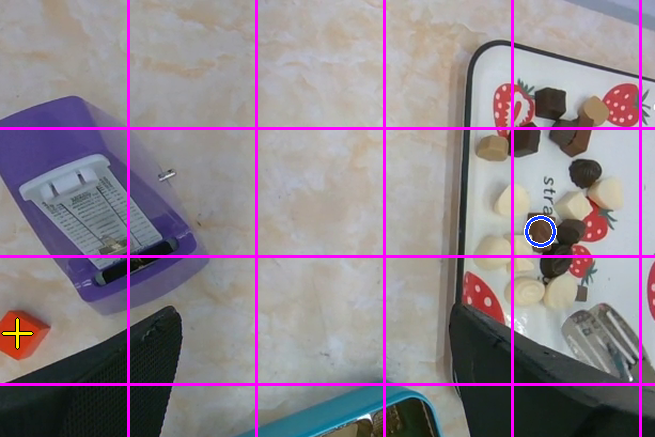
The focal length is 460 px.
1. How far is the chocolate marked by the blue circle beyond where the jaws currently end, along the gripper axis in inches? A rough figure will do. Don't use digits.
eight inches
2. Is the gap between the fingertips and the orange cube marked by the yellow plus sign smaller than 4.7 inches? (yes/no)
no
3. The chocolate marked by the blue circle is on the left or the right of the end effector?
right
